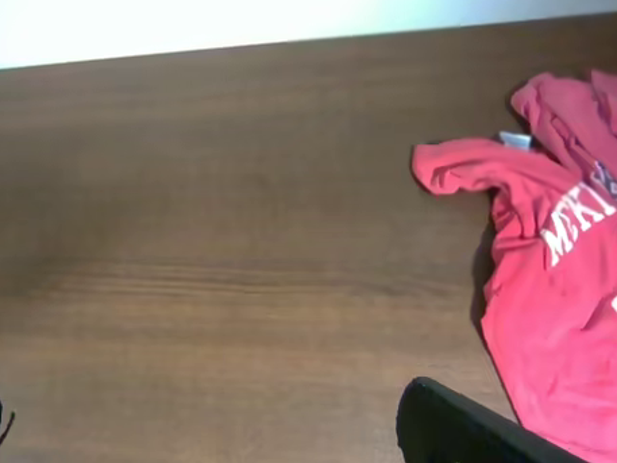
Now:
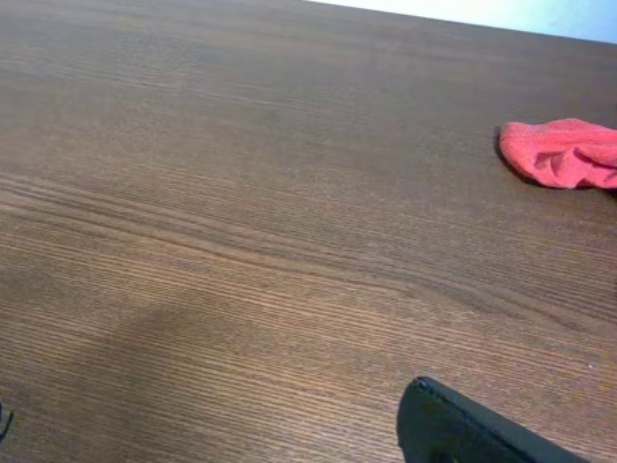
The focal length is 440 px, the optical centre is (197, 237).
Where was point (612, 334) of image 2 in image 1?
[465, 293]
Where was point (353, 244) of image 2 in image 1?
[318, 267]
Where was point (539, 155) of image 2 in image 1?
[435, 171]
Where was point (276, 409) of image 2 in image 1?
[286, 373]
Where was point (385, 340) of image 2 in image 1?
[339, 324]
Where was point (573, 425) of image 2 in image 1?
[435, 350]
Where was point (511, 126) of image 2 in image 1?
[419, 148]
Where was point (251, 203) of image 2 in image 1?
[256, 252]
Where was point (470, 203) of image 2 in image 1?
[390, 217]
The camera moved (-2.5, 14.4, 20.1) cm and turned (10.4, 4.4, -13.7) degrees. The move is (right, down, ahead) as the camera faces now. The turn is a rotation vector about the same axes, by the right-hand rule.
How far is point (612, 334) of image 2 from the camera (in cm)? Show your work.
Match in image 1: (465, 293)
Lens distortion: small
With the camera's turn undone = (465, 293) rotated by (-10.4, -4.4, 13.7) degrees = (403, 432)
Parallax in x = 403 - 612 = -209 px
Pixels from centre = 403 - 197 = 206 px
Depth = (focal length × move right - pixels from centre × move ahead) / parallax = (440 × (-2.5) - 206 × 20.1) / (-209) = (-1100 - 4140.6) / (-209) = -5240.6 / (-209) = 25.1 cm
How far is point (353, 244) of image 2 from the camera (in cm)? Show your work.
Match in image 1: (318, 267)
Lens distortion: small
With the camera's turn undone = (318, 267) rotated by (-10.4, -4.4, 13.7) degrees = (266, 372)
Parallax in y = 372 - 244 = 128 px
Pixels from centre = 372 - 237 = 135 px
Depth = (focal length × move down - pixels from centre × move ahead) / parallax = (440 × 14.4 - 135 × 20.1) / 128 = (6336 - 2713.5) / 128 = 3622.5 / 128 = 28.3 cm
